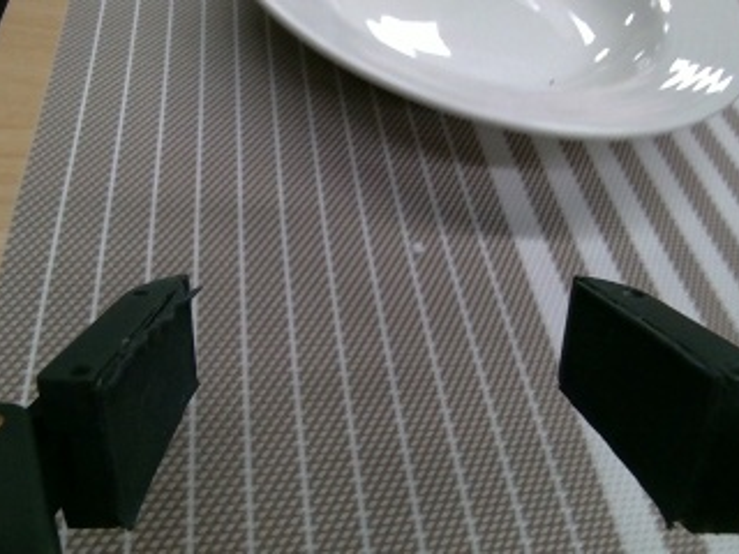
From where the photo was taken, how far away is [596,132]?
0.15 m

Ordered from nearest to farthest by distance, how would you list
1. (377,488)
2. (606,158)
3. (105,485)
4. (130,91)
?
(105,485) → (377,488) → (130,91) → (606,158)

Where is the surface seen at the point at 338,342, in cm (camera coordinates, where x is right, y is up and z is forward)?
(-0.9, -1.8, 13.7)

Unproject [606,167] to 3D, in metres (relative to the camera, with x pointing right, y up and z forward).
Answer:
(0.091, 0.042, 0.200)

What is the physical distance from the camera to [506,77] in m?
0.22

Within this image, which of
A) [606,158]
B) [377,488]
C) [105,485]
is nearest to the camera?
[105,485]

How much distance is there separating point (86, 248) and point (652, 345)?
135mm

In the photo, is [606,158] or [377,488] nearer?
[377,488]

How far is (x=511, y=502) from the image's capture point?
12.5cm

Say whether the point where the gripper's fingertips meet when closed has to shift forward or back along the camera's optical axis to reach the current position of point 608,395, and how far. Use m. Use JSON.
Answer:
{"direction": "back", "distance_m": 0.027}

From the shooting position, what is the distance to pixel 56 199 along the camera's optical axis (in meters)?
0.14

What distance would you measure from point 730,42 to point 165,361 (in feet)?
0.76

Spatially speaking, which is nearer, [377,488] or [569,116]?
[377,488]

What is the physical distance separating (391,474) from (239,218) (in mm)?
85

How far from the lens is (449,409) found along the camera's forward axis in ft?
0.44

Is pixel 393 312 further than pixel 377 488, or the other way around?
pixel 393 312

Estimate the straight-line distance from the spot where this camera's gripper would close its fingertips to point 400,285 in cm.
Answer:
3.8

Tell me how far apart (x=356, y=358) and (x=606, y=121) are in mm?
102

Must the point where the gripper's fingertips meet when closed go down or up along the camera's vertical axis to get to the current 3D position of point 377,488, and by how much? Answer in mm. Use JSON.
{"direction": "down", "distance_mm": 43}

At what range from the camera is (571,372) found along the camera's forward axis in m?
0.10

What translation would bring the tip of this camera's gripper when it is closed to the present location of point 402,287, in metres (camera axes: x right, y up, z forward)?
(0.008, 0.004, 0.037)

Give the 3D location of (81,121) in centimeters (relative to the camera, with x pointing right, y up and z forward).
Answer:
(-9.4, 5.1, 15.6)

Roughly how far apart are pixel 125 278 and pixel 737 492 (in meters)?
0.13

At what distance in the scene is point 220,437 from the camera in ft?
0.39

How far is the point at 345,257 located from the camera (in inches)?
5.96

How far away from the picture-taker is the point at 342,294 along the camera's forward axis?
0.14 m

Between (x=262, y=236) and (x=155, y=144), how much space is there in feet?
0.16
